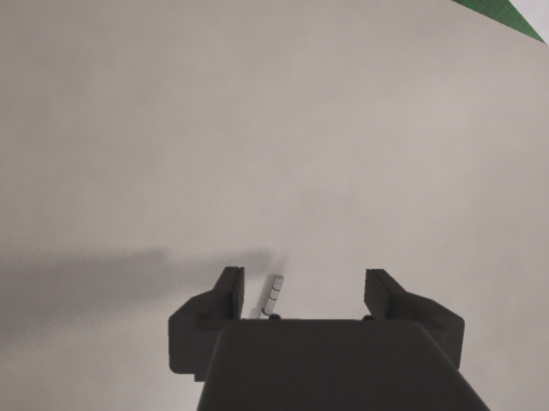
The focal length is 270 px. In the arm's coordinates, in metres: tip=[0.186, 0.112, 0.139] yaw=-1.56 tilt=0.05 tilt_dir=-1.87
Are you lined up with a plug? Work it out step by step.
Plug: pixel (272, 298)
Spot straight below the gripper: (293, 244)
Offset right in the picture: about -0.015 m
Offset up in the picture: about -0.038 m
Picture right, in the arm's axes = (cos(yaw), sin(yaw)) = (cos(-1.56), sin(-1.56)) = (0.011, -1.000)
Picture up, in the arm's axes = (-sin(yaw), cos(yaw)) = (1.000, 0.011)
Move = offset right * picture right + offset up * picture up = -0.015 * (0.011, -1.000) + (-0.038) * (1.000, 0.011) = (-0.038, 0.015) m
Goal = tip + move = (0.186, 0.112) + (-0.038, 0.015) = (0.148, 0.127) m
Distance to move = sqrt((-0.038)^2 + 0.015^2) = 0.041 m
Lined up (within 0.02 m)? 0.041 >= 0.02, so no
